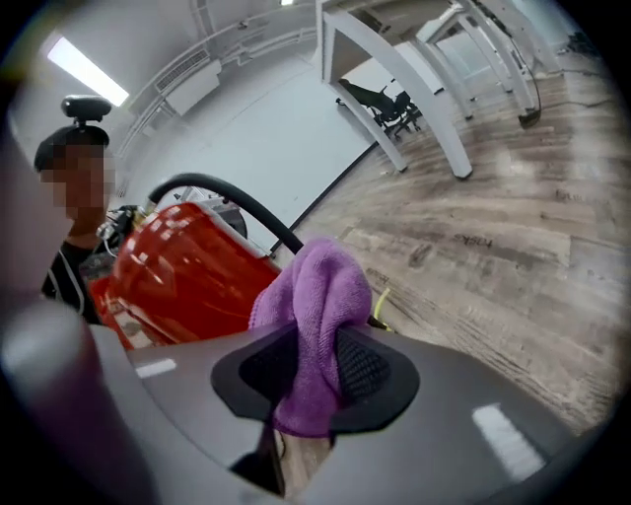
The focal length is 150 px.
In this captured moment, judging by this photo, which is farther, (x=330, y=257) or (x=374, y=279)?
(x=374, y=279)

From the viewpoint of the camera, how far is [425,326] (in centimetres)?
24.0

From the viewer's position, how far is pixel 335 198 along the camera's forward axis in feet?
5.576

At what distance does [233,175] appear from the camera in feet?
6.787

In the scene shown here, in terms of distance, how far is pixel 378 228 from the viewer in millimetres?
618

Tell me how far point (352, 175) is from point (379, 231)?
1.743 m

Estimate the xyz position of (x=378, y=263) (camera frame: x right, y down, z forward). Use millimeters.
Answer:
(196, 49, 474)

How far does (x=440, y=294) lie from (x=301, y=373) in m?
0.320

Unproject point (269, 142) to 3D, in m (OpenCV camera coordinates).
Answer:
(-0.812, -1.749, 2.077)

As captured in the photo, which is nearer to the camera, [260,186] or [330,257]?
[330,257]

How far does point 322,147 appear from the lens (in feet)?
7.503

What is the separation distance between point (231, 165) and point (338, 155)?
1827 millimetres

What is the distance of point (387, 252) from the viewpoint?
0.473 m

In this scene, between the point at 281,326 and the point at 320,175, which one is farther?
the point at 320,175

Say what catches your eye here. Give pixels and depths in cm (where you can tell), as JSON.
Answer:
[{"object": "red cylinder", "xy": [182, 265]}, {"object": "cloth", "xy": [321, 296], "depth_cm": 9.5}]

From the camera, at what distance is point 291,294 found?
0.340ft

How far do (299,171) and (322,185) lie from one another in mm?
467

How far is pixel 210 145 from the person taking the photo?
1847 millimetres
